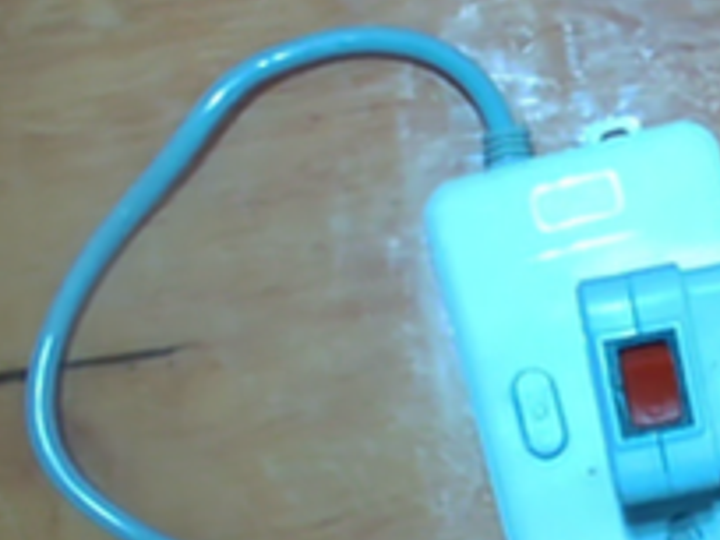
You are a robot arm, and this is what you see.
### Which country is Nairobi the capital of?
Kenya

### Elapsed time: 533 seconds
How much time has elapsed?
533 seconds

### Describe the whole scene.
A pale, cyan-tinted electrical board with a red rocker switch sits at the right, on a brown wood-look surface. Its thick cord leaves the top and loops around to the left. The surface has whitish scuffs near the board and a dark line at the left.

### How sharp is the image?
Rather blurry and soft

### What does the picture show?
A pale blue-tinted electrical extension board with a cord and a red switch lies on a brown wood-look surface.

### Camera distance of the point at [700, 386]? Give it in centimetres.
Close to 29.2 cm.

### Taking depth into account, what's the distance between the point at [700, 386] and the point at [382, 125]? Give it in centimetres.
Roughly 13.7 cm in a straight line.

